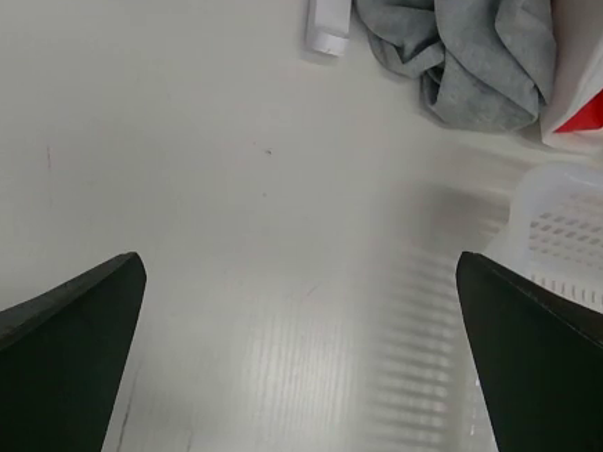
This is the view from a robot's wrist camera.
(1) the depth at the spot at (205,249), in metres?
Solution: About 0.370 meters.
(2) Guess how far the spot at (256,3) is from the lens. Use metres.
Solution: About 0.421 meters.
(3) does the spot at (468,284) sit closer to the lens than the spot at (381,346) does
Solution: Yes.
(4) camera to the spot at (332,373) distance pls
Use metres.
Solution: About 0.373 meters.
(5) How far does the spot at (47,108) lie from the point of view of this shot, in metres?
Solution: About 0.365 meters.
(6) How far back from the lens is the spot at (320,165), in metres?
Solution: About 0.404 meters.
